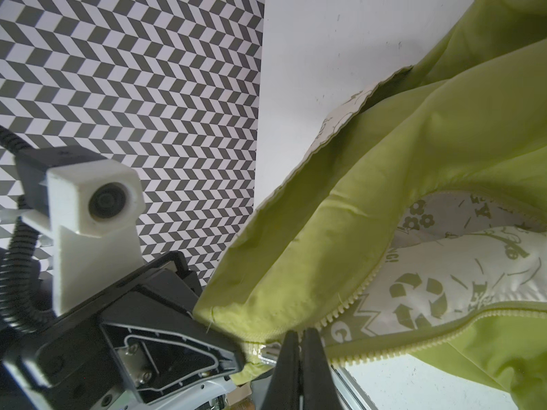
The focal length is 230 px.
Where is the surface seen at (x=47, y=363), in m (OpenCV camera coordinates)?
(-0.112, 0.074, 0.118)

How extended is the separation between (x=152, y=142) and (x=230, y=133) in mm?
184

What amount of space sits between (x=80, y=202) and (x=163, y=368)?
0.329ft

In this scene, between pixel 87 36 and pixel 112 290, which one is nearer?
pixel 112 290

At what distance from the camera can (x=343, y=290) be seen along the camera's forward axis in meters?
0.11

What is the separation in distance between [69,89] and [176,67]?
195mm

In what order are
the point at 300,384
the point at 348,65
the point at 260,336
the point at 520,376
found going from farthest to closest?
the point at 348,65
the point at 520,376
the point at 260,336
the point at 300,384

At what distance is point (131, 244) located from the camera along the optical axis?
0.16 metres

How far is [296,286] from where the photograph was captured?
0.11 meters

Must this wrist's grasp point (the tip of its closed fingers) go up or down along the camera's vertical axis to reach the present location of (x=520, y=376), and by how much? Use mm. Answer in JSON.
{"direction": "down", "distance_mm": 86}

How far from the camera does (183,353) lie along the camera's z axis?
0.14m

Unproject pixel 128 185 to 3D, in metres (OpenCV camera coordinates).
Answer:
(-0.081, -0.010, 0.133)

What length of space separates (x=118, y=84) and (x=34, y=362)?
508mm

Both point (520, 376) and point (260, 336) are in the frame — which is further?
point (520, 376)

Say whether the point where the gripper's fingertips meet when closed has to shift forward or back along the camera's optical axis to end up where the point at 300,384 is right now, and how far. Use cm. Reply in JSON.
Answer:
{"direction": "back", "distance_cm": 2.8}

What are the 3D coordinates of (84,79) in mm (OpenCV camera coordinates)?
(-351, -219, 459)

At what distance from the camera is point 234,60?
563mm

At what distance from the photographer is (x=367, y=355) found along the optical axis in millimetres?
105

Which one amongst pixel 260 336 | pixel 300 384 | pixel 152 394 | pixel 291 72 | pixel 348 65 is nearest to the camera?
pixel 300 384

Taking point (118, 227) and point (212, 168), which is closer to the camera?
point (118, 227)

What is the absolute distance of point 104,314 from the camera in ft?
0.44

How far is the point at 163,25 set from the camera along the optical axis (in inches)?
18.89

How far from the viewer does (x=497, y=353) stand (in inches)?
7.69

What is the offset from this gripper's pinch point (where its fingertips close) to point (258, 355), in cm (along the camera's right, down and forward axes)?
(-1.1, 1.6, 1.9)

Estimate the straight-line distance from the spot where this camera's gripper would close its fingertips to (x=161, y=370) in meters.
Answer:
0.10

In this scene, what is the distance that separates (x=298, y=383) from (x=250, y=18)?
66.5cm

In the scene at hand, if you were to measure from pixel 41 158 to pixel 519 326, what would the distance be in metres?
0.35
